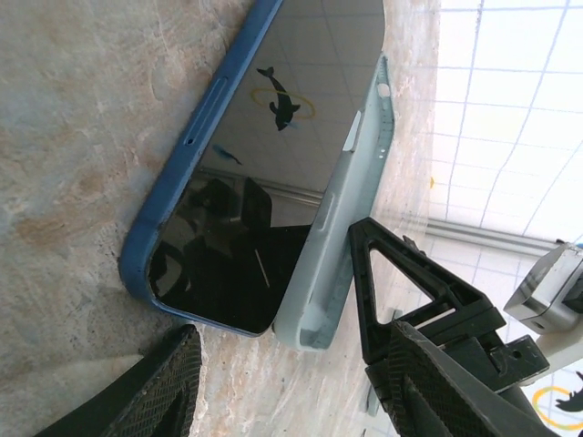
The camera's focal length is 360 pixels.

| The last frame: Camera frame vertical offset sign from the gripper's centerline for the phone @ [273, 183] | up |
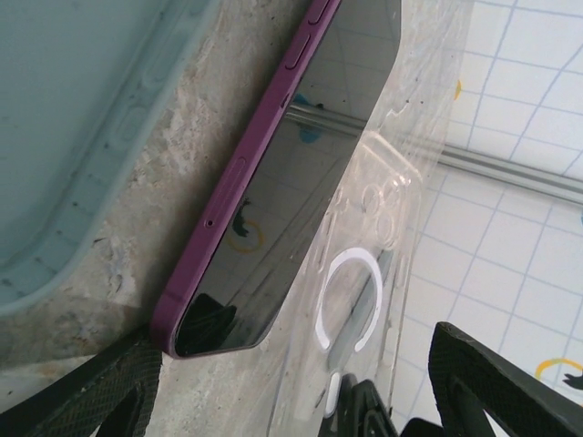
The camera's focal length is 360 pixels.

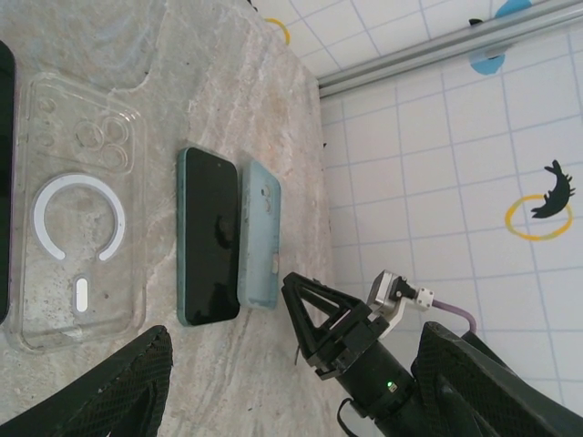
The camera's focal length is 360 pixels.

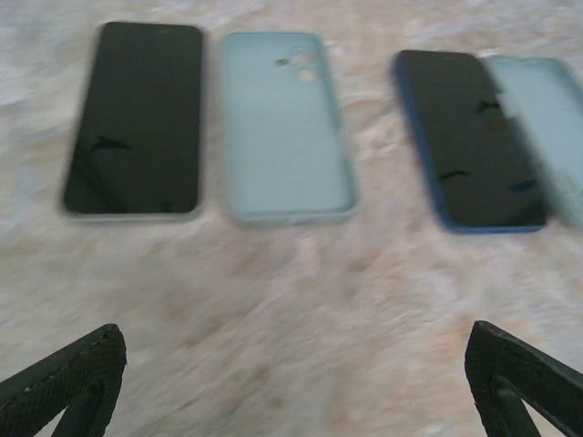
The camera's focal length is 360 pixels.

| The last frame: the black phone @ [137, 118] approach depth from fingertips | 135 millimeters |
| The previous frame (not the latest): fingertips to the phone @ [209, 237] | 222 millimeters |
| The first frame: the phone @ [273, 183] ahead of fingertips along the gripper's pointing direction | 32 millimeters |
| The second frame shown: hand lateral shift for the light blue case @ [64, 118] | 37 millimeters to the left |
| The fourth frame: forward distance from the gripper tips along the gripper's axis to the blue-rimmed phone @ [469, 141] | 157 millimeters |
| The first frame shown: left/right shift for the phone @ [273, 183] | 7 millimeters to the left |
